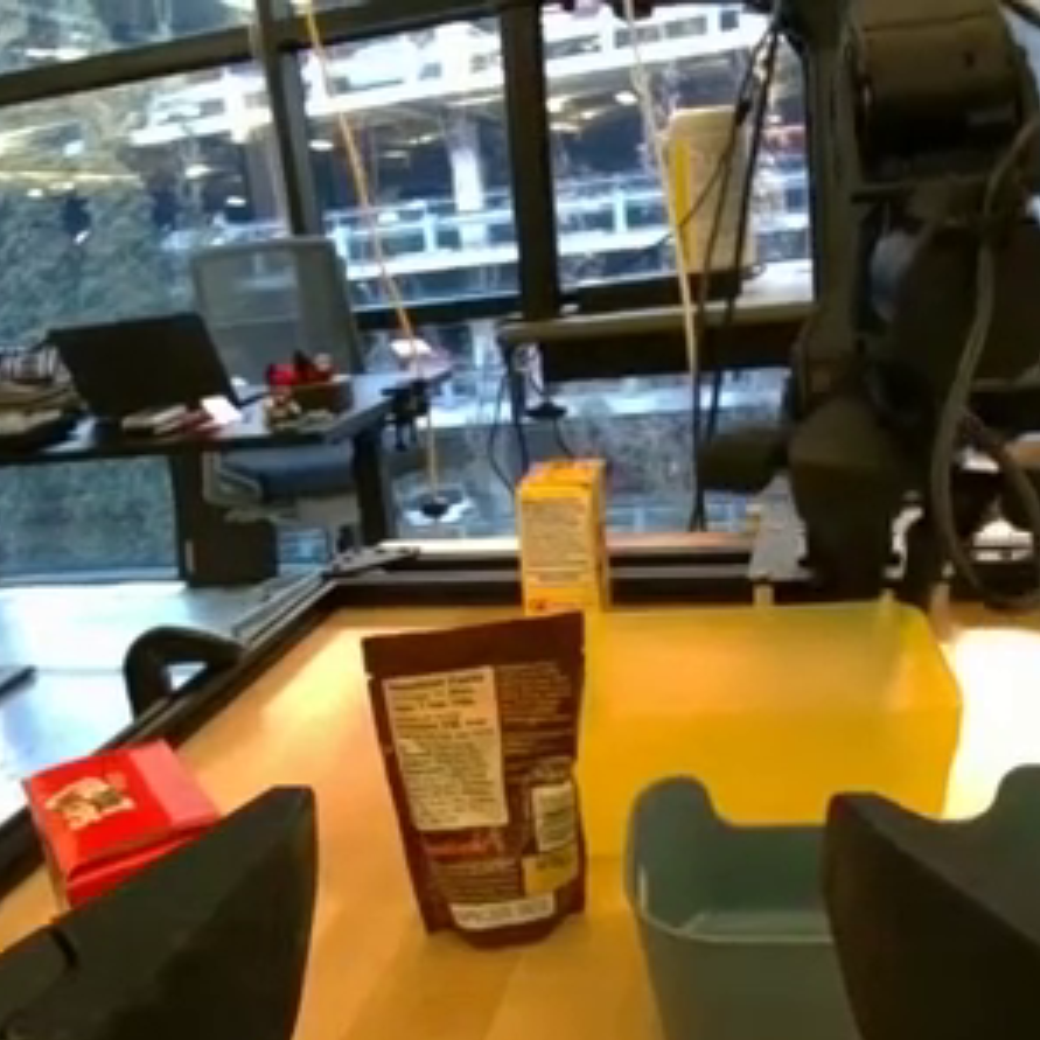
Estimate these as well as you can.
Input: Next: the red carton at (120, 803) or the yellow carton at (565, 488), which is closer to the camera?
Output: the red carton
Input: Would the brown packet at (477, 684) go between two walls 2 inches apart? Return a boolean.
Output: false
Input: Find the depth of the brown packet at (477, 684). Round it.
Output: 16 inches
